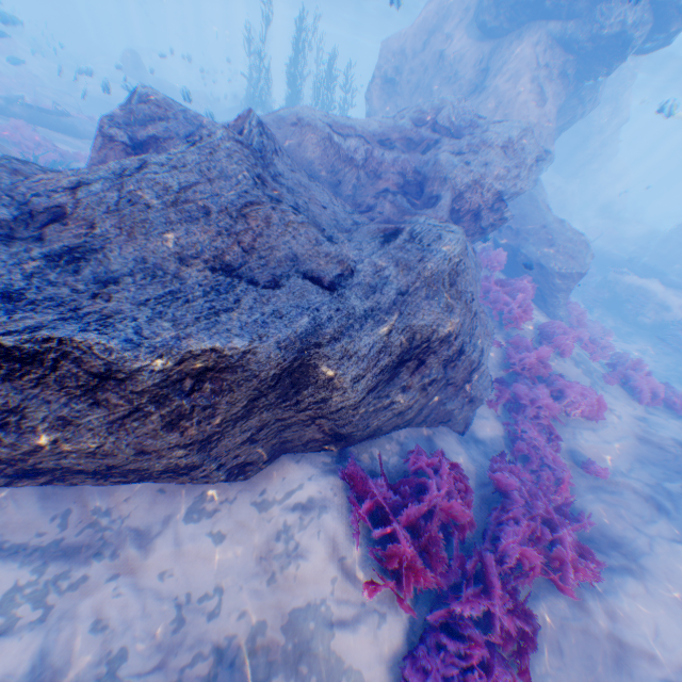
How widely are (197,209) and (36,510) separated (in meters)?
4.12

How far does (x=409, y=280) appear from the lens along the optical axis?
15.2ft

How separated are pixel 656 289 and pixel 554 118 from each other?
11.2 m

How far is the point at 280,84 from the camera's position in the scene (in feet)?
214

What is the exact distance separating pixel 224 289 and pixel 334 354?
4.49 feet

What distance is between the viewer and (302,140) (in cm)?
891

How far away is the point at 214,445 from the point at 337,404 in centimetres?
145

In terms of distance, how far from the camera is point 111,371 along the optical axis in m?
2.86

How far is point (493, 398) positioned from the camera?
841cm

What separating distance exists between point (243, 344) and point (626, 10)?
1769 centimetres

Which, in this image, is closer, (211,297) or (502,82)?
(211,297)

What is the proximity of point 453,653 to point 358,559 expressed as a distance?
1.30 metres

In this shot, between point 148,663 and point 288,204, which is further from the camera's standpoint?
point 288,204

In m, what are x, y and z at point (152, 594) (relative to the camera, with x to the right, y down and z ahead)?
(-2.13, 2.87, 3.86)

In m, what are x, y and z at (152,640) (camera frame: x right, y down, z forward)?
(-1.98, 3.16, 3.59)

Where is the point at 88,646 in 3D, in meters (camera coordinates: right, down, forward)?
(-2.55, 3.09, 3.45)

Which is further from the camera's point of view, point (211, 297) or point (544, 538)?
point (544, 538)

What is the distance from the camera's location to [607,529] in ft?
21.2

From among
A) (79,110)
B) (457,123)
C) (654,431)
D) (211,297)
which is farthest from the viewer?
(79,110)

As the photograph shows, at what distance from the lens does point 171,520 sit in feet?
14.3

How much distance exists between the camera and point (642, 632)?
530cm

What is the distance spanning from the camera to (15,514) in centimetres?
401

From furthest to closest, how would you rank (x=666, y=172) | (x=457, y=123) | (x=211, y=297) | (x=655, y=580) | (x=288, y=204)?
(x=666, y=172), (x=457, y=123), (x=655, y=580), (x=288, y=204), (x=211, y=297)
